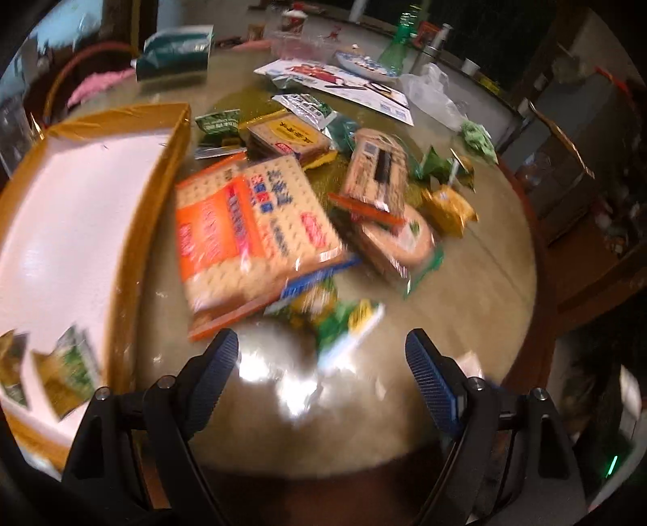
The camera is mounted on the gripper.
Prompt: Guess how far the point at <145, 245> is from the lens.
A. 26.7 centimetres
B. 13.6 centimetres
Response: B

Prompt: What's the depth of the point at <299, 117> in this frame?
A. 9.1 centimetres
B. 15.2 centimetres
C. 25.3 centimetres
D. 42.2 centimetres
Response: C

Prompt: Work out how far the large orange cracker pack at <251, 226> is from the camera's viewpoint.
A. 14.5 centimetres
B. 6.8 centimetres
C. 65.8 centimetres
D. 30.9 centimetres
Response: A

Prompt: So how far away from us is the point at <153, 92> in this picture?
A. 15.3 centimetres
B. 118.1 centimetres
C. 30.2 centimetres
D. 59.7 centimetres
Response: C

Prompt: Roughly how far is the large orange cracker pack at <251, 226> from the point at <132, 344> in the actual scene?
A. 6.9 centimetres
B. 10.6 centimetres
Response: B

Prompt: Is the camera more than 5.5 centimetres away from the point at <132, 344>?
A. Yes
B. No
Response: A

